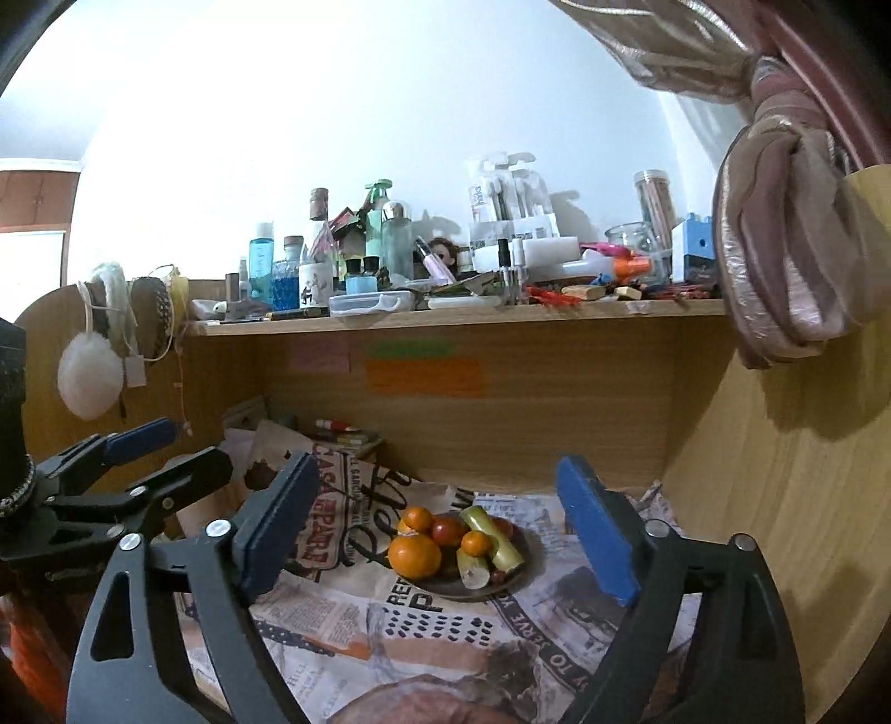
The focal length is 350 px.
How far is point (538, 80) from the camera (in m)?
0.426
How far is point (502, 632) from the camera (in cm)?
29.2
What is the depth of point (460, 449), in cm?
57.4
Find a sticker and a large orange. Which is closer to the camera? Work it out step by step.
Sticker: at (446, 375), depth ≈ 55.8 cm
Large orange: at (412, 556), depth ≈ 36.7 cm
Comparison: 36.7 < 55.8
Closer to the camera: large orange
